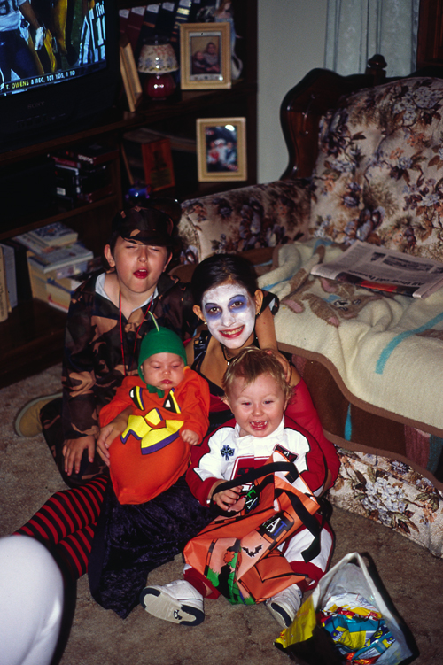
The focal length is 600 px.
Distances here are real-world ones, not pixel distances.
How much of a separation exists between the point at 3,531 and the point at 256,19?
2.72 m

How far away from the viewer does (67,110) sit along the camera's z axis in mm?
2359

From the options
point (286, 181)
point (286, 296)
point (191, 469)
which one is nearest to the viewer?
point (191, 469)

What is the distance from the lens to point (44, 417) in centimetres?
206

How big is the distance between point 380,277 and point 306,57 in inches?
64.9

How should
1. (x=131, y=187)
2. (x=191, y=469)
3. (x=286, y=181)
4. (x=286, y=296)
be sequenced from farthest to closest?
1. (x=131, y=187)
2. (x=286, y=181)
3. (x=286, y=296)
4. (x=191, y=469)

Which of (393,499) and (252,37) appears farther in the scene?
(252,37)

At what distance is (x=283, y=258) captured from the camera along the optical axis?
2213 millimetres

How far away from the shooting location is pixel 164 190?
313 centimetres

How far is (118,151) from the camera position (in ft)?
8.79

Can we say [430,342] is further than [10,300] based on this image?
No

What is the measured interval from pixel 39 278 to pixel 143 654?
1.88 meters

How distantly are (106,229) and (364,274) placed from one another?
1.40m

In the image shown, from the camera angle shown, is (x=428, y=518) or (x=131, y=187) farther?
(x=131, y=187)

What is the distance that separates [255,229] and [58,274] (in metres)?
1.04

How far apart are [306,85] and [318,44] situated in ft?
2.42

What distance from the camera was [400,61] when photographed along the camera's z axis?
2771 millimetres

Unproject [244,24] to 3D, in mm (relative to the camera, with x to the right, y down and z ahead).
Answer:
(117, -1597, 3123)

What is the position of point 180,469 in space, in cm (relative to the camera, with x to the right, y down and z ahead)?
(-12, 39, 172)

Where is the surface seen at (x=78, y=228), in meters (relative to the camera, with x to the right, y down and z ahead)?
(-0.71, -0.52, 2.98)

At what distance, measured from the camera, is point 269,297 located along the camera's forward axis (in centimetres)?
182

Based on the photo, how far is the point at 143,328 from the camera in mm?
1828

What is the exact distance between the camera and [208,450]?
167cm
